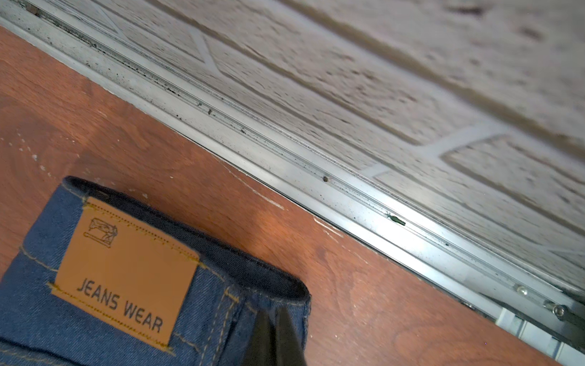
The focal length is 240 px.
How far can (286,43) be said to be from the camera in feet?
0.361

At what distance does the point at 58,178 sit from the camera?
172 mm

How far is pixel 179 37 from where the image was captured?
6.27 inches

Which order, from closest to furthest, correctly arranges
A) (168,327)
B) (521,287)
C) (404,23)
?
1. (404,23)
2. (168,327)
3. (521,287)

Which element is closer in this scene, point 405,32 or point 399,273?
point 405,32

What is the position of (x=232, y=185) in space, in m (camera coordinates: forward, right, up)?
(0.179, -0.046, -0.002)

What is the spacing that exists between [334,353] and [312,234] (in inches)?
3.08

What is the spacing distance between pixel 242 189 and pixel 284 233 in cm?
4.4

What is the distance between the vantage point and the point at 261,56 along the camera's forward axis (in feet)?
0.425

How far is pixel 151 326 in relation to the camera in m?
0.138

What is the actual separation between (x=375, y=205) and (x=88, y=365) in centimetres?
24.5

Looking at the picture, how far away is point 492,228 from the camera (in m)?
0.191

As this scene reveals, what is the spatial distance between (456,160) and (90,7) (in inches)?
11.78

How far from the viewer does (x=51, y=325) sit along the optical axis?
0.133 meters

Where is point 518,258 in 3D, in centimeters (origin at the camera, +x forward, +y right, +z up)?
(22.7, 19.5, -6.1)

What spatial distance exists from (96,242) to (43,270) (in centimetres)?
3.9

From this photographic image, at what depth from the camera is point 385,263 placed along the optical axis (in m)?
0.180

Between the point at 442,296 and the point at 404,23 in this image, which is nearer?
the point at 404,23

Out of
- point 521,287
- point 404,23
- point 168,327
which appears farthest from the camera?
point 521,287

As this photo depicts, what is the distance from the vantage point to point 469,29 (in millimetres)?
69

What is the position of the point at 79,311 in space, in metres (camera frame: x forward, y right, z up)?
(0.136, -0.130, -0.074)

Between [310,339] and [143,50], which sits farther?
[143,50]

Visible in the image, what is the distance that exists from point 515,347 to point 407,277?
0.082 m
